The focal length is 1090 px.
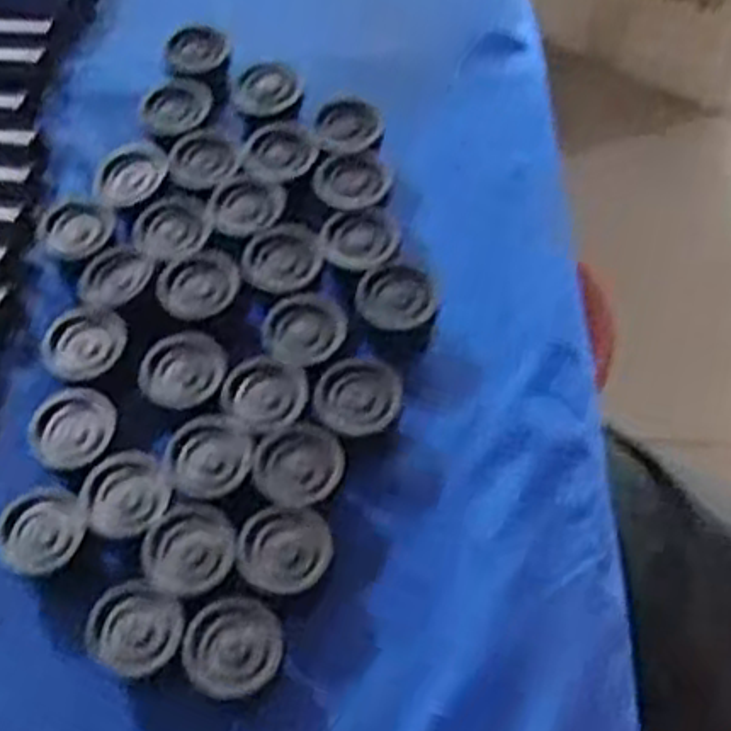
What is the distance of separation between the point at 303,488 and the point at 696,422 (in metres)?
0.914

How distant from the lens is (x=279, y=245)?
19.08 inches

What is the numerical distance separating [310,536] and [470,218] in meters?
0.183

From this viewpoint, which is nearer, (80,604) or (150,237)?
(80,604)

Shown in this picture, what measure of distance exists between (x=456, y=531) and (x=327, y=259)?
0.428 feet

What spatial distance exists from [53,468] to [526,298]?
0.218 metres

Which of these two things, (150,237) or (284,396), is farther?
(150,237)

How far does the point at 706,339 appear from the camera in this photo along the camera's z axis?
50.67 inches

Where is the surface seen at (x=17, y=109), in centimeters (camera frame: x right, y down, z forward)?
(-17.5, -12.9, 54.1)

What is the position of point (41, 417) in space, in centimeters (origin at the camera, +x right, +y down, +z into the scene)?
(-13.3, 2.1, 43.9)

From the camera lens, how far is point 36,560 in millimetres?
407

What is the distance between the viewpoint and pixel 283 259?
0.481m

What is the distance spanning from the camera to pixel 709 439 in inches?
49.01

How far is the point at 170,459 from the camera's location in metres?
0.428

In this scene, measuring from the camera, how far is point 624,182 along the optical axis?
1.355 metres

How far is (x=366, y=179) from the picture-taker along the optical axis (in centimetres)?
49.8

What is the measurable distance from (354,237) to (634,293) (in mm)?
866

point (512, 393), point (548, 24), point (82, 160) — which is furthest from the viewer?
point (548, 24)

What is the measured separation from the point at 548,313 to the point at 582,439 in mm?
60

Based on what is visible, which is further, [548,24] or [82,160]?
[548,24]

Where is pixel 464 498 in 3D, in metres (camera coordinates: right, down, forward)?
(0.040, 0.055, 0.449)

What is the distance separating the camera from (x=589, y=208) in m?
1.313

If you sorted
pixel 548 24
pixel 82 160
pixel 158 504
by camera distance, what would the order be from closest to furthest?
pixel 158 504 < pixel 82 160 < pixel 548 24
